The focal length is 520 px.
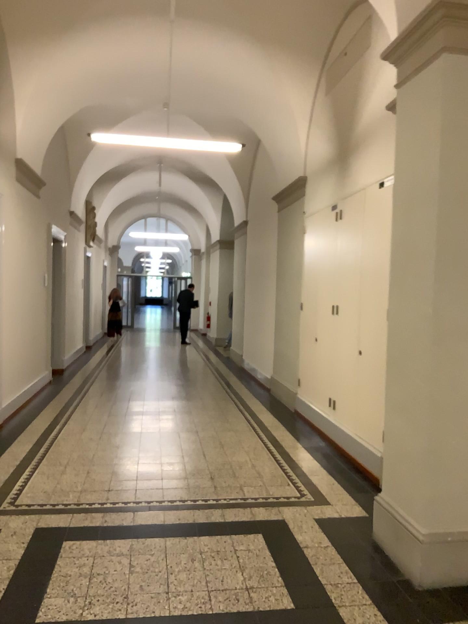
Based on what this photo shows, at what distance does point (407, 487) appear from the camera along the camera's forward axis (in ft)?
9.82

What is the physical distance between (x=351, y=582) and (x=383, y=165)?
10.6 feet

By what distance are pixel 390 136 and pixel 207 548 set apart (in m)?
3.49

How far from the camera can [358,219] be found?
4914mm

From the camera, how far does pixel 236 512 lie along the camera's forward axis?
11.8 ft

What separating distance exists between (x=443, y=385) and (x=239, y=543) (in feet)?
4.99

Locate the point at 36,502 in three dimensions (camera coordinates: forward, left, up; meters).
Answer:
(3.64, 1.38, -1.33)

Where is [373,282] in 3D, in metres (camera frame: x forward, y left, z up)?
(4.70, -1.23, 0.25)

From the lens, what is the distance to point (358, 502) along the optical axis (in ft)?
12.6

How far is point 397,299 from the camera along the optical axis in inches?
123

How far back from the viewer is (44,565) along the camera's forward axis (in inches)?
112

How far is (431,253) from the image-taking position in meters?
2.75

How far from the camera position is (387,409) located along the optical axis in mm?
3191

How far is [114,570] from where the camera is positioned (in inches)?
110

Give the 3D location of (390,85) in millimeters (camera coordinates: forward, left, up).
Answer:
(4582, -1354, 1964)

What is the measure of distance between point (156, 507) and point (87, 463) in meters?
1.08

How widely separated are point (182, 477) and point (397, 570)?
186 centimetres
